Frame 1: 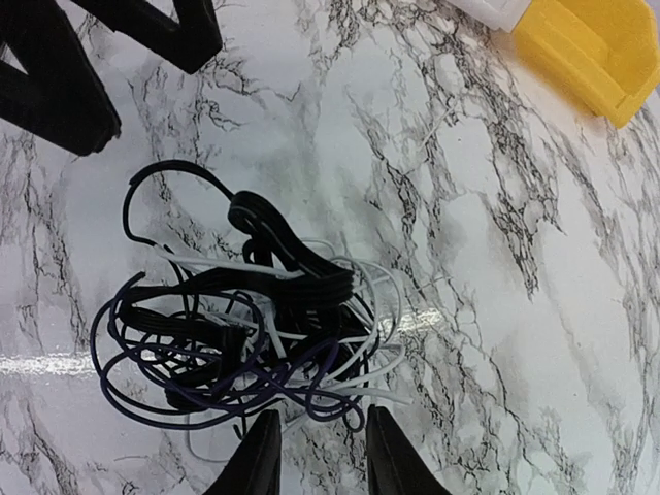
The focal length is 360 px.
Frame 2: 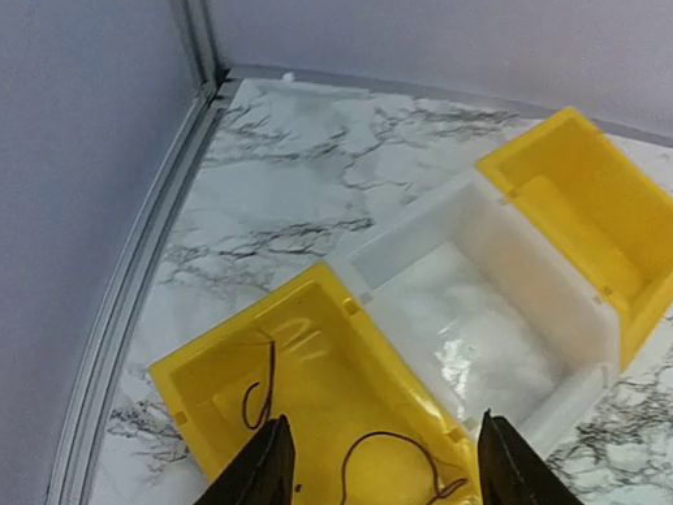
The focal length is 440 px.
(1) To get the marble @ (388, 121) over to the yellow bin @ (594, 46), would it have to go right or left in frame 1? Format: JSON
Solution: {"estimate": "right"}
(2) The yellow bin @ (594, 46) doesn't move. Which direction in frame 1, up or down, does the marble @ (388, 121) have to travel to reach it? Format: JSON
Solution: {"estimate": "up"}
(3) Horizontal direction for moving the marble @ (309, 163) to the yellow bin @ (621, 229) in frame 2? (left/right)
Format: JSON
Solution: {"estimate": "right"}
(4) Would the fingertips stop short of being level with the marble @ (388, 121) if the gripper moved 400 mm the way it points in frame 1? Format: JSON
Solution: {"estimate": false}
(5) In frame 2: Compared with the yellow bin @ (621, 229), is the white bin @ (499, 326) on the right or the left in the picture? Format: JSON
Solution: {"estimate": "left"}
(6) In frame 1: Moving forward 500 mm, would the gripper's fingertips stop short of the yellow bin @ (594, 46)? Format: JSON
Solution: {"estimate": false}
